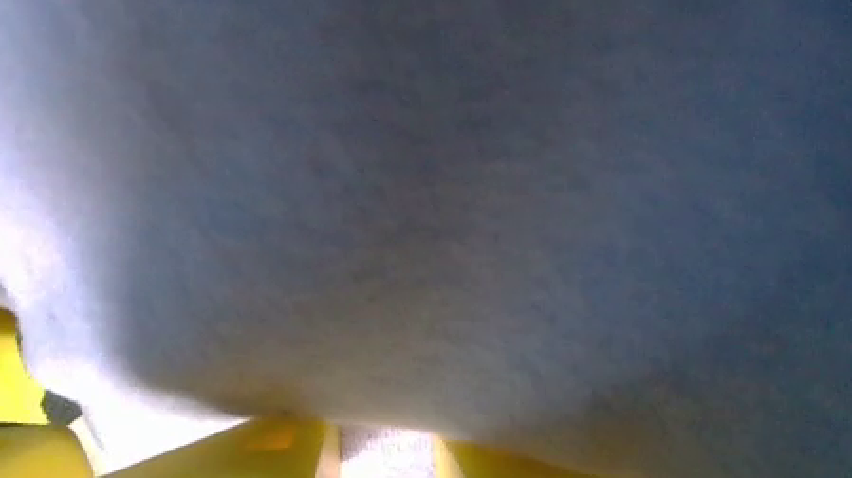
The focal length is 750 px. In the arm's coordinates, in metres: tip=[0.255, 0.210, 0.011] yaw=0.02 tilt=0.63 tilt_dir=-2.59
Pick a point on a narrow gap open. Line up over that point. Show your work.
Narrow gap open: pixel (384, 465)
Going straight down, the gripper lands at: (400, 424)
Gap right in the image ≈ -0.002 m
Gap up in the image ≈ -0.011 m
Image right, in the arm's axes = (cos(yaw), sin(yaw)) = (cos(0.02), sin(0.02)) = (1.000, 0.020)
Image up, in the arm's axes = (-sin(yaw), cos(yaw)) = (-0.020, 1.000)
Move = gap right × image right + gap up × image up = -0.002 × (1.000, 0.020) + (-0.011) × (-0.020, 1.000) = (-0.002, -0.011) m
Goal = tip + move = (0.255, 0.210) + (-0.002, -0.011) = (0.253, 0.199) m
Distance to move = √((-0.002)² + (-0.011)²) = 0.011 m
Lined up before the move (within 0.02 m)? 0.011 < 0.02, so yes
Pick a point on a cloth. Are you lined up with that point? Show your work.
Cloth: pixel (399, 76)
Going straight down, the gripper lands at: (400, 424)
Gap right in the image ≈ -0.003 m
Gap up in the image ≈ 0.051 m
Image right, in the arm's axes = (cos(yaw), sin(yaw)) = (cos(0.02), sin(0.02)) = (1.000, 0.020)
Image up, in the arm's axes = (-sin(yaw), cos(yaw)) = (-0.020, 1.000)
Move = gap right × image right + gap up × image up = -0.003 × (1.000, 0.020) + 0.051 × (-0.020, 1.000) = (-0.004, 0.051) m
Goal = tip + move = (0.255, 0.210) + (-0.004, 0.051) = (0.251, 0.261) m
Distance to move = √((-0.004)² + 0.051²) = 0.051 m
Lined up (within 0.02 m)? 0.051 ≥ 0.02, so no
